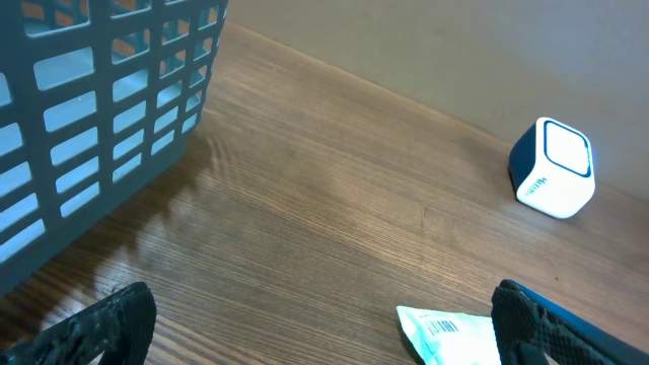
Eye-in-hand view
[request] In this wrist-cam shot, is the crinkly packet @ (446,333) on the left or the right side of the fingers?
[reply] right
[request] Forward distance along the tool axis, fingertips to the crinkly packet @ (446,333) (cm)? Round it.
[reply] 9
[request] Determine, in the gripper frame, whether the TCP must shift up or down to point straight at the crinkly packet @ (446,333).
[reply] down
